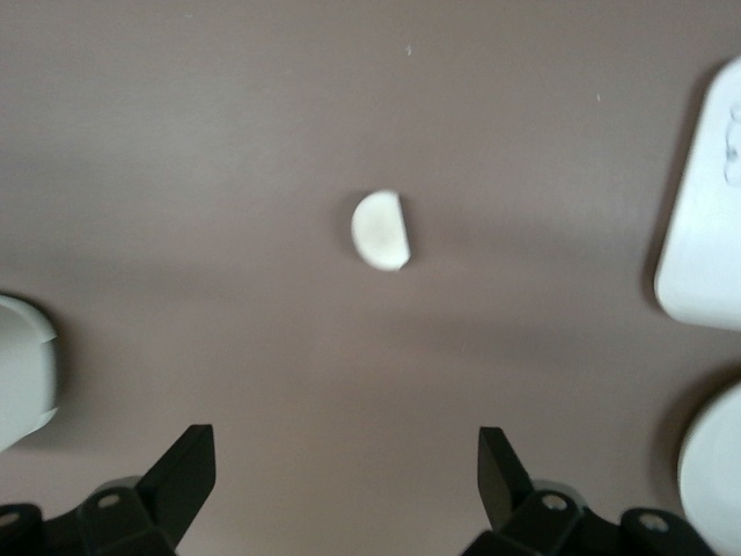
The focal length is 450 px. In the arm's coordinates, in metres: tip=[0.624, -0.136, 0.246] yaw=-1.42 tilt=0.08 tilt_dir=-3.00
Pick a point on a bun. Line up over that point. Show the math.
Bun: at (381, 232)
Spot straight below the gripper: (363, 304)
Gap right in the image ≈ 0.017 m
Gap up in the image ≈ 0.068 m
Image right, in the arm's axes = (cos(yaw), sin(yaw)) = (cos(-1.42), sin(-1.42)) = (0.150, -0.989)
Image up, in the arm's axes = (-sin(yaw), cos(yaw)) = (0.989, 0.150)
Move = gap right × image right + gap up × image up = 0.017 × (0.150, -0.989) + 0.068 × (0.989, 0.150) = (0.070, -0.007) m
New position = tip + move = (0.624, -0.136) + (0.070, -0.007) = (0.694, -0.143) m
Length of the move = √(0.070² + (-0.007)²) = 0.070 m
Lined up to begin with (within 0.02 m)? 0.070 ≥ 0.02, so no
